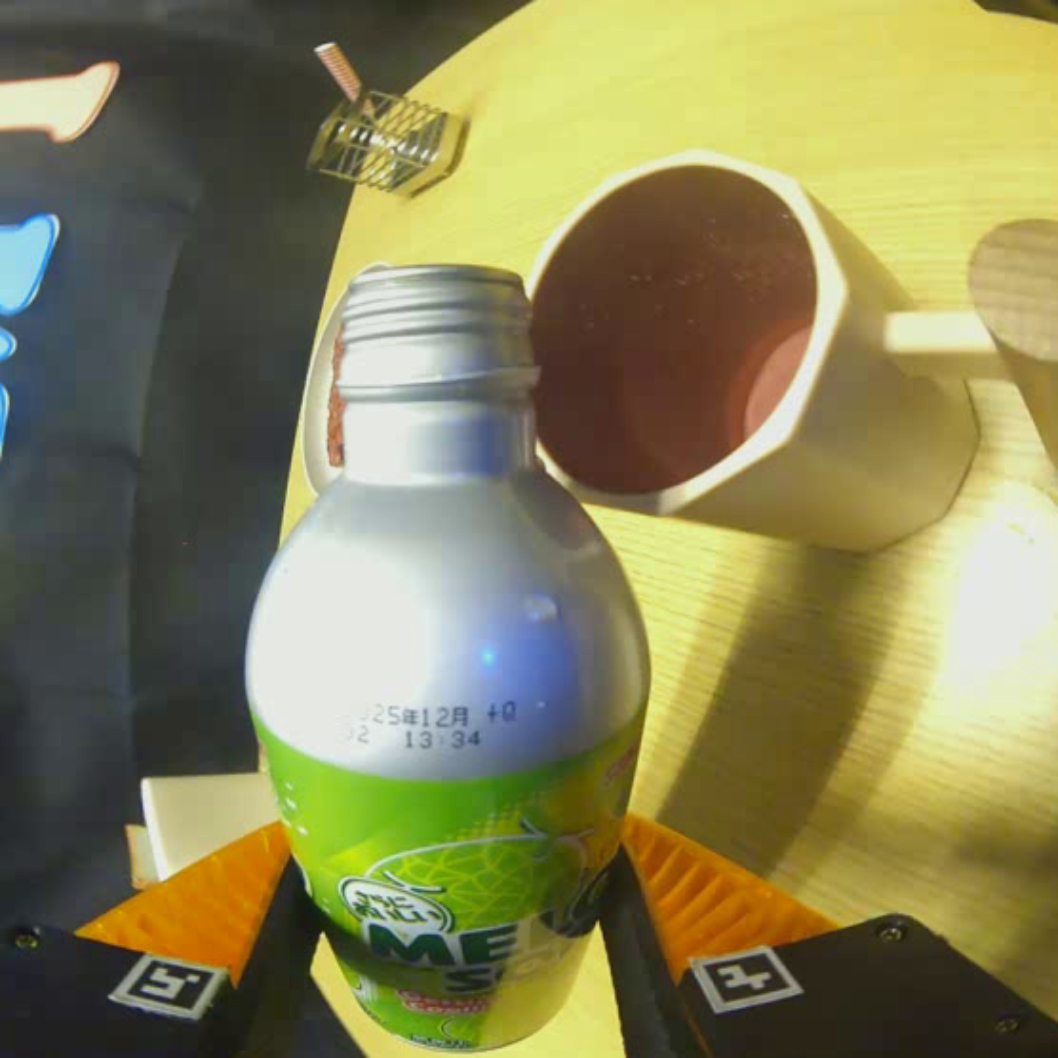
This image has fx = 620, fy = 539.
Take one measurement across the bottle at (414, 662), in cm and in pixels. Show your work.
Physical size ≈ 6.0 cm
Edges: (252, 709), (635, 600)
Size in pixels = √((635 - 252)² + (709 - 600)²) = 398 px
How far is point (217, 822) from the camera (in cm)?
48.6
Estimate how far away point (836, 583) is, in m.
0.190
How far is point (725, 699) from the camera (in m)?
0.226
